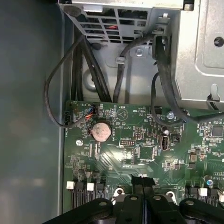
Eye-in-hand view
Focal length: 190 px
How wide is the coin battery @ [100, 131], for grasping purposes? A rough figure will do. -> 2 cm
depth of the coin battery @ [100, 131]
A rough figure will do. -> 19 cm
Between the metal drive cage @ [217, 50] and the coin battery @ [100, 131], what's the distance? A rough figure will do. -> 13 cm
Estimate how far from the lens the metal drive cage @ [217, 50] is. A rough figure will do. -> 11 cm
